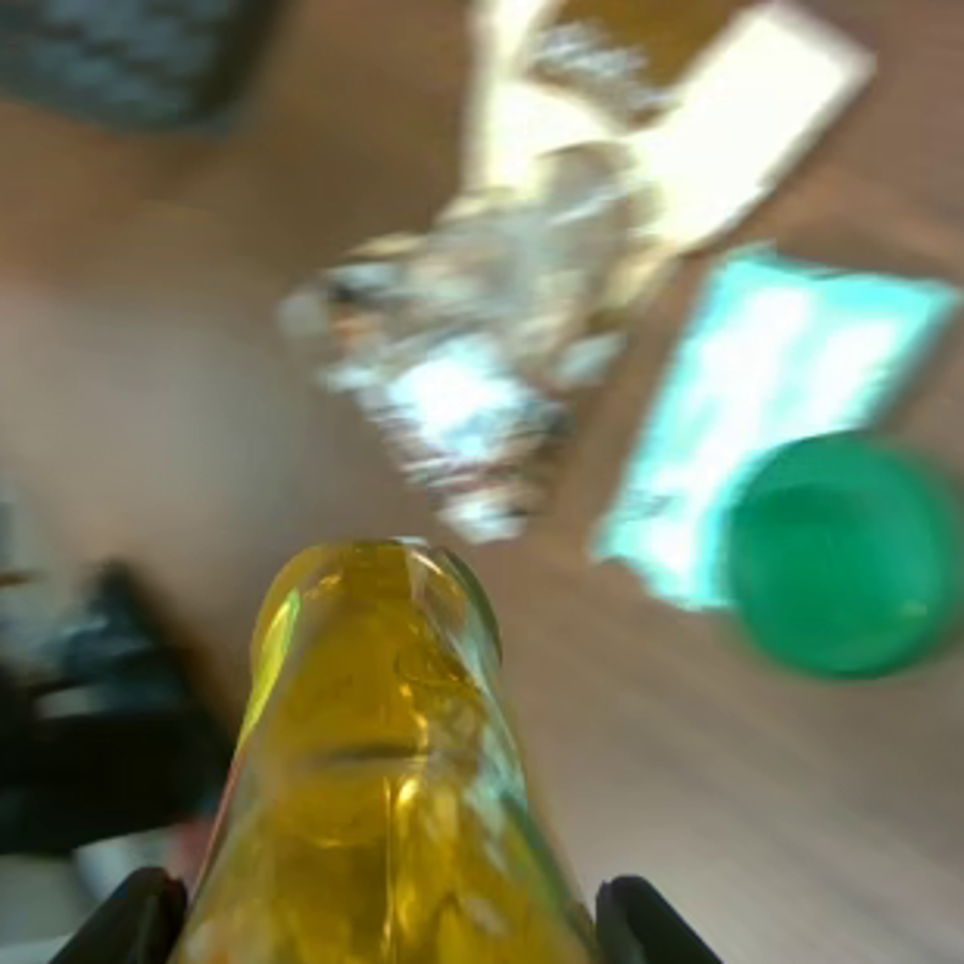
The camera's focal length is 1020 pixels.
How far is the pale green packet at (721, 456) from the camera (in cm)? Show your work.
True size ~ 12.3 cm
Edges: (641, 572), (849, 271)
Apparent size = sqrt((849 - 641)**2 + (572 - 271)**2) = 366 px
Depth = focal length * true size / apparent size = 1020 * 12.3 / 366 = 34.3 cm
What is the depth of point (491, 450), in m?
0.41
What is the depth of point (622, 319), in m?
0.40
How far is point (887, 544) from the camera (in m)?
0.25
